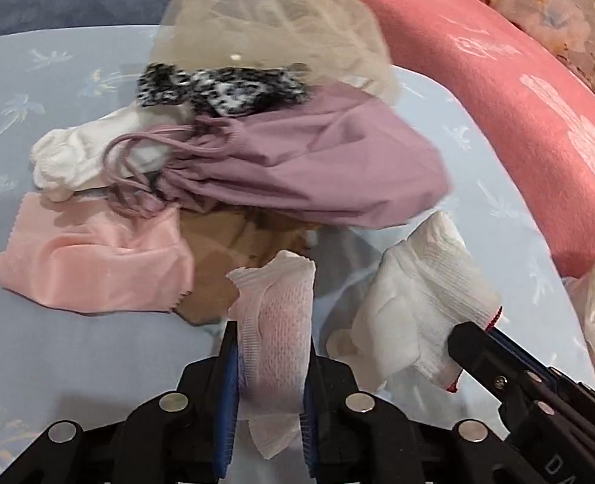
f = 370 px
- So how far away from us is the glove at (431,301) in this picture?
A: 3.2 inches
B: 6.1 inches
- B
- In this picture, how far from the camera is the white sock at (81,158)?
A: 4.0 inches
B: 5.9 inches
- B
- How far is the point at (387,242) from where the picture was taken?
A: 19.6 inches
B: 9.5 inches
- B
- Which one is more distant from the lens: the pink blanket at (532,85) or the pink-and-white knit cloth at (276,319)?
A: the pink-and-white knit cloth
B: the pink blanket
- B
- Tell me the distance from the viewpoint to the point at (120,394).
A: 5.6 inches
B: 3.8 inches
- A
